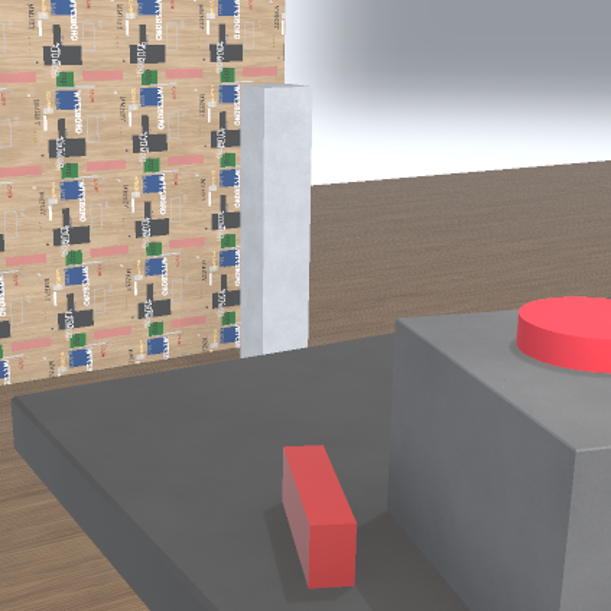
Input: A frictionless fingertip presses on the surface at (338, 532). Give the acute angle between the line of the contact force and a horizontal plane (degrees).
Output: 1°
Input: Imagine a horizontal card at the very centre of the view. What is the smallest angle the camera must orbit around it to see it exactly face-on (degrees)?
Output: 75°
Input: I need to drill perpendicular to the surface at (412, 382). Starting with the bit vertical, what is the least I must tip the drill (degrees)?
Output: 90°
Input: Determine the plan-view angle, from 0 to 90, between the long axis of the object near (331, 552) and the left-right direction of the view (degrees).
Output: 81°
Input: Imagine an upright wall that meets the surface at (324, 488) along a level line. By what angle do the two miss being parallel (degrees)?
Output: 90°
